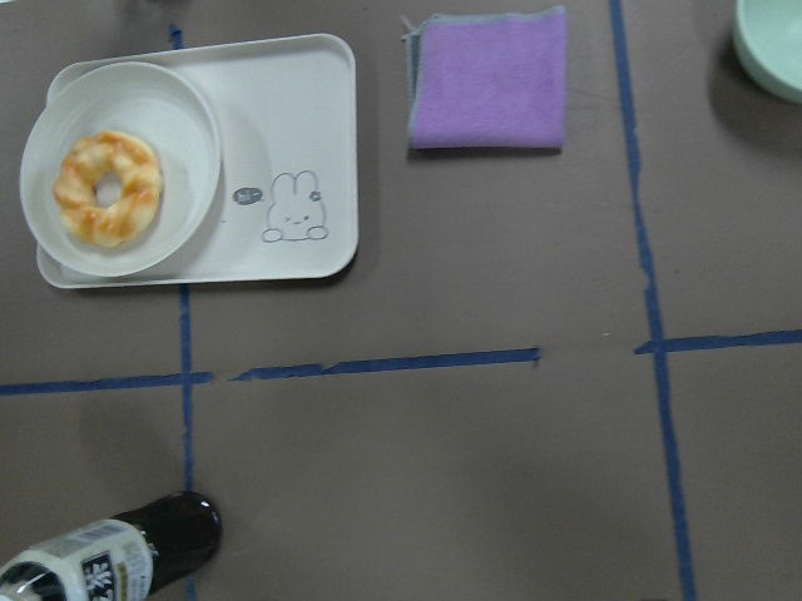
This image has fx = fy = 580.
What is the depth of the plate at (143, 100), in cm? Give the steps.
Real size: about 19.8 cm
Opposite edges: (42, 247), (197, 92)
Apparent size = sqrt((197 - 42)^2 + (247 - 92)^2) = 219 px
Depth = focal length * real size / apparent size = 580 * 19.8 / 219 = 52.4 cm
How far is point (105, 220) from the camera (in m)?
0.508
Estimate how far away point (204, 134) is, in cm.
52.6
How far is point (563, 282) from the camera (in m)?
0.466
